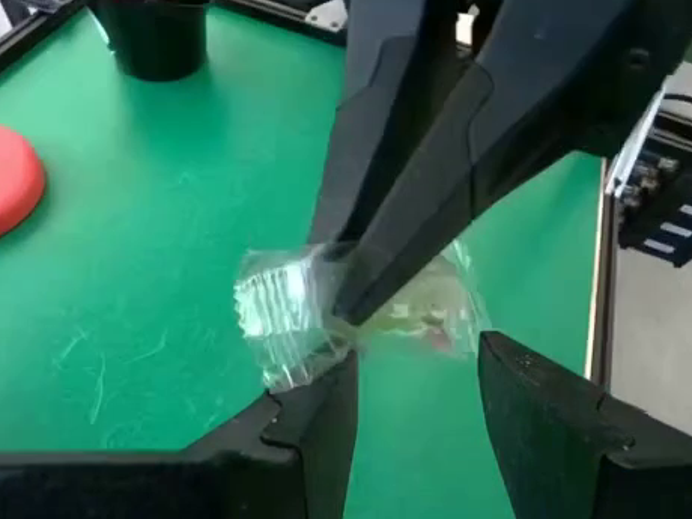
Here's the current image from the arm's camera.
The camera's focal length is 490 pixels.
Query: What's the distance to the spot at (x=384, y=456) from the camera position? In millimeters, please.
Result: 396 mm
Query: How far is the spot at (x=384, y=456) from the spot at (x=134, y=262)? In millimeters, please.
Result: 290 mm
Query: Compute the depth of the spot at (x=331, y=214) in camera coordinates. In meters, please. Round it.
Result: 0.10 m
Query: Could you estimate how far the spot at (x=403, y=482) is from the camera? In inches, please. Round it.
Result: 15 in
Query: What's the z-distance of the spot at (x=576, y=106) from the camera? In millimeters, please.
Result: 101 mm
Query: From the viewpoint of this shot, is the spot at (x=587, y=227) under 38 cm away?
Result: no
